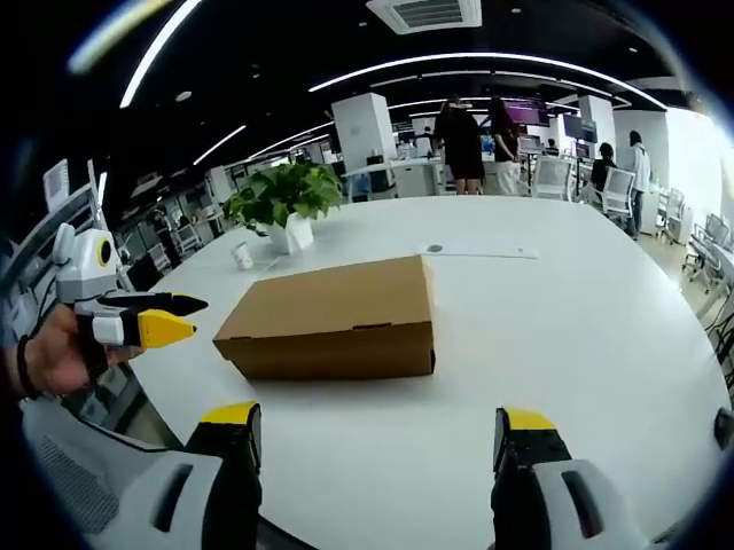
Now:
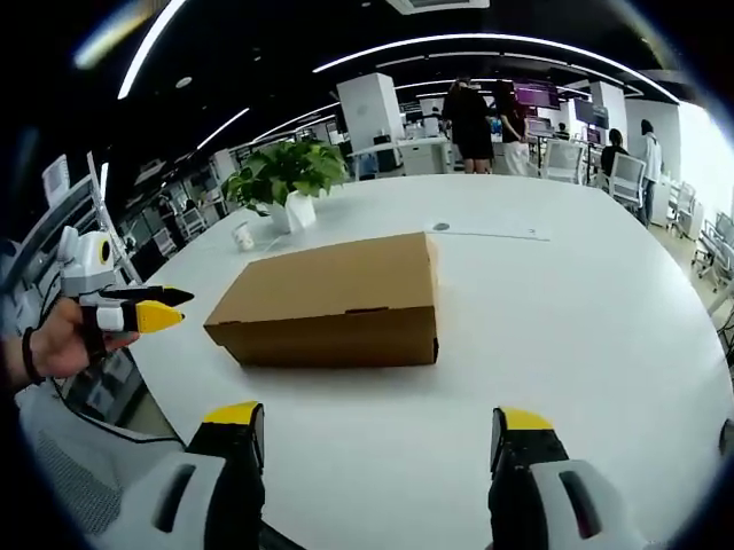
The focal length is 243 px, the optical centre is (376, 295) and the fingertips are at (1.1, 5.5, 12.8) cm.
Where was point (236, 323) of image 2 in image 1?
[246, 339]
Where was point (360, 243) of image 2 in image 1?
[360, 266]
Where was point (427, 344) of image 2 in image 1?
[424, 356]
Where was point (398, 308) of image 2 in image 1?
[400, 323]
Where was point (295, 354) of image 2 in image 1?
[301, 368]
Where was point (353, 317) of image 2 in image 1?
[357, 333]
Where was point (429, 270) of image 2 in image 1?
[426, 291]
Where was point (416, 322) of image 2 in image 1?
[414, 337]
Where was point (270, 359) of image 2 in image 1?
[276, 372]
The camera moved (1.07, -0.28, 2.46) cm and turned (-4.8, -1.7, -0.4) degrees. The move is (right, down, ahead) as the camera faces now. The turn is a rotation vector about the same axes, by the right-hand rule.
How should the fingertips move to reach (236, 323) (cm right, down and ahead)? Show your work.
Match in image 1: (246, 339)
Lens distortion: too large to triangulate
Estimated depth: about 25.1 cm
Right of the camera: about -16.4 cm
Down from the camera: about 3.3 cm
From the fingertips = (right, down, depth) - fingertips = (-16.4, 3.3, 25.1) - (1.1, 5.5, 12.8) = (-17.5, -2.2, 12.3) cm
Between the fingers? no
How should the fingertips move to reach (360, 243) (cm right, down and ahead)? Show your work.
Match in image 1: (360, 266)
Lens distortion: small
With the camera's turn undone = (360, 266) rotated by (4.8, 1.7, 0.4) degrees = (367, 245)
Parallax in x = 367 - 360 = 7 px, too small to triangulate
Estimated depth: about 33.2 cm
Right of the camera: about -2.2 cm
Down from the camera: about -7.3 cm
From the fingertips = (right, down, depth) - fingertips = (-2.2, -7.3, 33.2) - (1.1, 5.5, 12.8) = (-3.3, -12.8, 20.4) cm
Between the fingers? no
